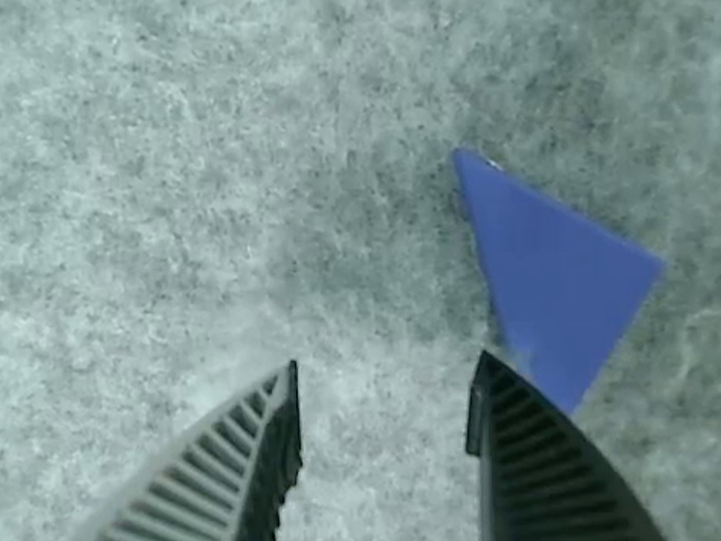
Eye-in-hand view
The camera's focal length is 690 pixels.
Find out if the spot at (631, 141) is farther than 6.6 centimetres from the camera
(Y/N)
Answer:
Y.
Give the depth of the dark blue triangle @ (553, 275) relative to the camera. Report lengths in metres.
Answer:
I'd estimate 0.133 metres.
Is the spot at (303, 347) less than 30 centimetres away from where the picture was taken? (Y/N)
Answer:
Y.
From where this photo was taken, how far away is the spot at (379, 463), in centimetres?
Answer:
14.8 centimetres, roughly.
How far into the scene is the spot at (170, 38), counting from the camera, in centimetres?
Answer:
Roughly 13.1 centimetres from the viewpoint.
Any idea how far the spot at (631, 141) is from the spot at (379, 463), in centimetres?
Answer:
It's about 8.4 centimetres.
